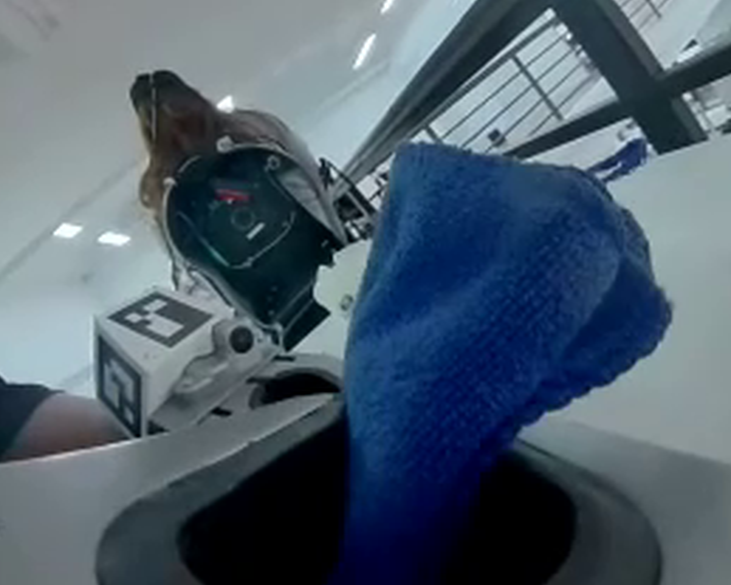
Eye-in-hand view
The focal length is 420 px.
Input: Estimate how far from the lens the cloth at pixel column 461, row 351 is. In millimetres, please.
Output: 84
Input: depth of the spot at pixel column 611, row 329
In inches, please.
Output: 3
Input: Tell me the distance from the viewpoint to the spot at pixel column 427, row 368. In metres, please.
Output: 0.09
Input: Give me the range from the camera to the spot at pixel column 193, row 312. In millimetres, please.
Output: 286
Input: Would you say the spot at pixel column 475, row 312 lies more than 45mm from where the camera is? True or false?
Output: True.
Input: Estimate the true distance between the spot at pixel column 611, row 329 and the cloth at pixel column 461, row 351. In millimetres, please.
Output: 33
